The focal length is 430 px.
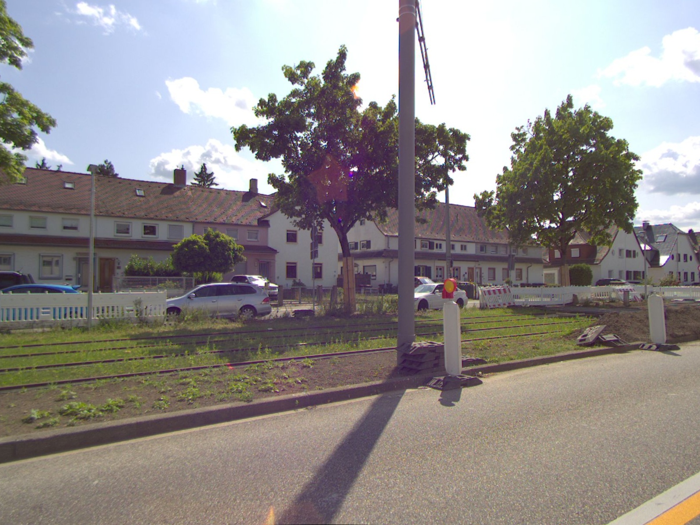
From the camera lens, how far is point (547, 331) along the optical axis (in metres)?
12.0

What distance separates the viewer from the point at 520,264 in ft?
178

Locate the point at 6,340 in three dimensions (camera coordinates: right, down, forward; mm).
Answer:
(-8136, 1765, 9754)

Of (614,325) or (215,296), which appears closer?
(614,325)

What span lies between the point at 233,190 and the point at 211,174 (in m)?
41.5

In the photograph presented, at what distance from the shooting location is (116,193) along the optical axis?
101 feet

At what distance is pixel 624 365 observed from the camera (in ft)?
25.5

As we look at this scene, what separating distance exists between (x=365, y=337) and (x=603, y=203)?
22.6 meters

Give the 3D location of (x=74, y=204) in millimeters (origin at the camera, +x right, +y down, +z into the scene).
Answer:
(-18507, -3733, 27999)

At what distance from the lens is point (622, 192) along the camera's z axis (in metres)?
26.9

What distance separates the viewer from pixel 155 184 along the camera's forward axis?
33969 mm

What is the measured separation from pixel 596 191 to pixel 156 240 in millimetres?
28199

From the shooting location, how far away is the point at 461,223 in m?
51.1

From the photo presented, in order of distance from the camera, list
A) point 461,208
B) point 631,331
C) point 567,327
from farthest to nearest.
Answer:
point 461,208 > point 567,327 > point 631,331

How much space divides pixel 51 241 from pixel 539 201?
29314 mm

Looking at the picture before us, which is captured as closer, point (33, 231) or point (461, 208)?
point (33, 231)

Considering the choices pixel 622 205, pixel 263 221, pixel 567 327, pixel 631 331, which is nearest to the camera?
pixel 631 331

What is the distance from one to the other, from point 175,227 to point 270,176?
15.6m

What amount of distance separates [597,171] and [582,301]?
23.3 feet

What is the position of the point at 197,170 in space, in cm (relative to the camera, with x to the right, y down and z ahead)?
(-2683, -1550, 7437)

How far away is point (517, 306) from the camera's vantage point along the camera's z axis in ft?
71.5

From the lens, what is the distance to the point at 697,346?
33.1ft

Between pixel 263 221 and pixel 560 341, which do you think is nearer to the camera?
pixel 560 341
